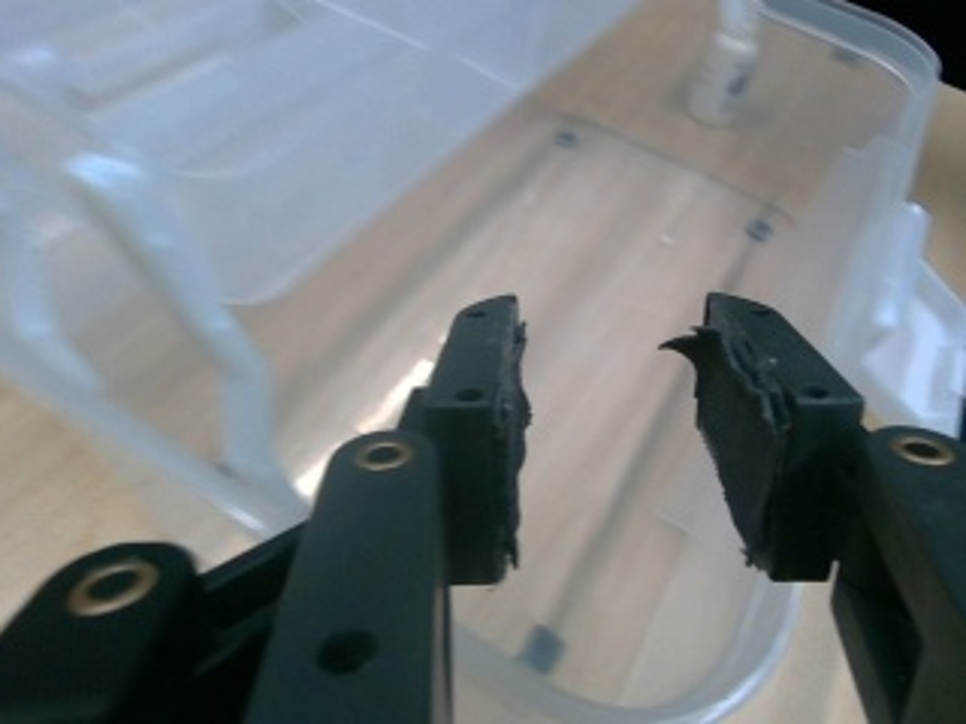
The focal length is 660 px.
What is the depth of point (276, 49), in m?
0.383
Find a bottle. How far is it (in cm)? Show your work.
Pixel: (726, 70)
Edges: (706, 53), (752, 68)
Size in pixels = √((752 − 706)² + (68 − 53)²) = 48 px
Physical size ≈ 2.9 cm
Depth = focal length × physical size / size in pixels = 660 × 2.9 / 48 = 39.9 cm
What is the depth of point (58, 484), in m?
0.210
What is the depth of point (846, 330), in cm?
18.0
